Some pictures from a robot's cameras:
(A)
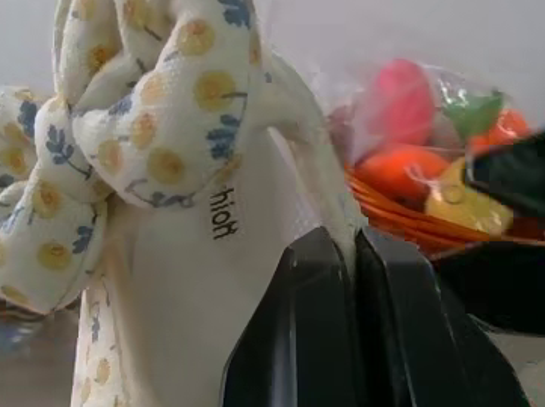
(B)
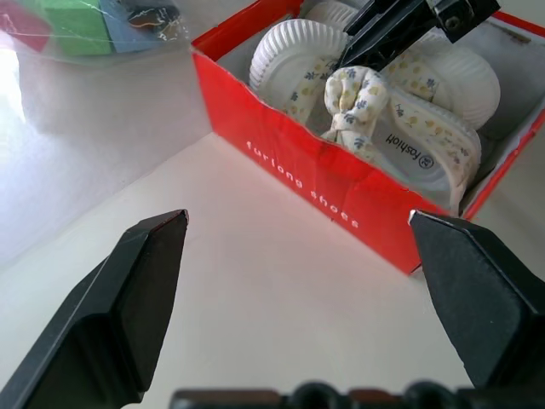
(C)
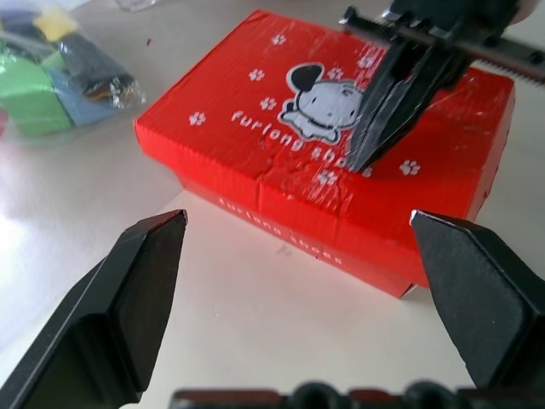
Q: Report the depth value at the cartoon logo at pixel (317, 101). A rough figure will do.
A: 23 cm from the camera.
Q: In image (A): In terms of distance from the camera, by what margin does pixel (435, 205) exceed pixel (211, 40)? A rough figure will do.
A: The gap is 35 cm.
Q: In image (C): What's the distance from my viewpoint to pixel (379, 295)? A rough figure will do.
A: Estimated at 23 cm.
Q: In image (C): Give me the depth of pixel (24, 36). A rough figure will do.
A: 35 cm.
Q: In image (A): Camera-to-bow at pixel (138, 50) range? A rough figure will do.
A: The camera is 9 cm from the bow at pixel (138, 50).
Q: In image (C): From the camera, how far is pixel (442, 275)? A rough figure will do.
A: 9 cm, roughly.
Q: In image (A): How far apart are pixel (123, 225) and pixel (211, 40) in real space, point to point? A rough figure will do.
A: Close to 5 cm.
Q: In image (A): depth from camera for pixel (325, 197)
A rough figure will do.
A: About 10 cm.
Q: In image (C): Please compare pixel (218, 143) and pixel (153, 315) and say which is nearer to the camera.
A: Pixel (153, 315) is closer to the camera.
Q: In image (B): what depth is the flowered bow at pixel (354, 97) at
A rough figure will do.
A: The flowered bow at pixel (354, 97) sits about 20 cm away.
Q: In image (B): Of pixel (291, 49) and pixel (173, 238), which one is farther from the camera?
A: I'd go with pixel (291, 49).
